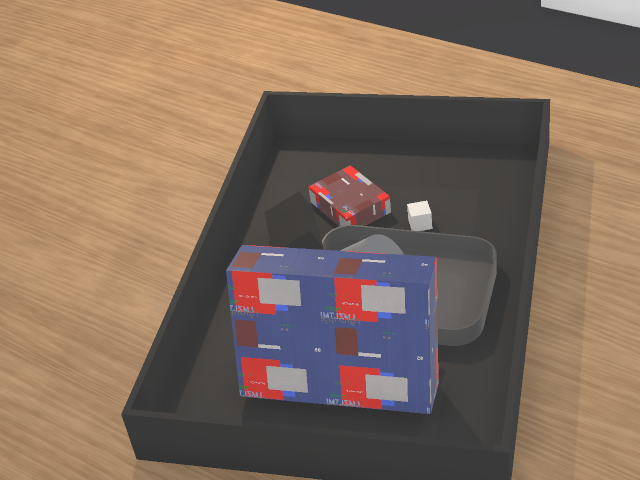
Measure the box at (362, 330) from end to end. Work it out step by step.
True span ~ 21.9 cm
Edges: (232, 323), (437, 335)
Span in pixels = sqrt((437 - 232)**2 + (335 - 323)**2) = 205 px
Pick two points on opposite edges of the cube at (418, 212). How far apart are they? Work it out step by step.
True span ~ 3.7 cm
Edges: (417, 202), (422, 230)
Span in pixels = sqrt((422 - 417)**2 + (230 - 202)**2) = 28 px
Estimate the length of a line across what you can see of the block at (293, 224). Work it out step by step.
True span ~ 6.2 cm
Edges: (268, 232), (315, 219)
Span in pixels = sqrt((315 - 268)**2 + (232 - 219)**2) = 49 px
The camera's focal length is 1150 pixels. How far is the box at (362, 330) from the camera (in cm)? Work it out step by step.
Depth = focal length * true span / span in pixels = 1150 * 21.9 / 205 = 122.9 cm
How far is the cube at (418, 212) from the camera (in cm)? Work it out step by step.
Depth = focal length * true span / span in pixels = 1150 * 3.7 / 28 = 152.0 cm
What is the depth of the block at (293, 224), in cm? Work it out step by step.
Depth = focal length * true span / span in pixels = 1150 * 6.2 / 49 = 145.5 cm
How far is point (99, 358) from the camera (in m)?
1.365
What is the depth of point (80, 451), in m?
1.259
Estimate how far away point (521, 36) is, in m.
3.042
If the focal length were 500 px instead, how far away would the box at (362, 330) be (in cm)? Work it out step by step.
Depth = focal length * true span / span in pixels = 500 * 21.9 / 205 = 53.4 cm
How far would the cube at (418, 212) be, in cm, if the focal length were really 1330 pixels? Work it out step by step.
Depth = focal length * true span / span in pixels = 1330 * 3.7 / 28 = 175.8 cm
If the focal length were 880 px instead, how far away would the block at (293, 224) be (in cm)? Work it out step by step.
Depth = focal length * true span / span in pixels = 880 * 6.2 / 49 = 111.3 cm
